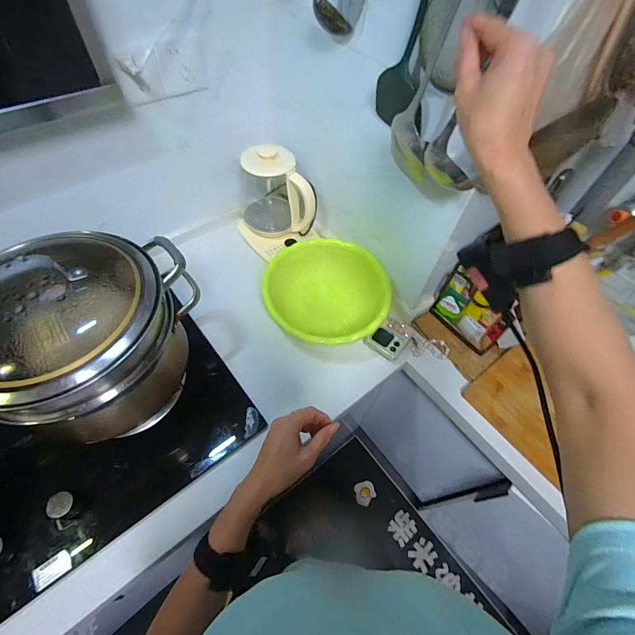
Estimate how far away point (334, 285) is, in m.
0.71
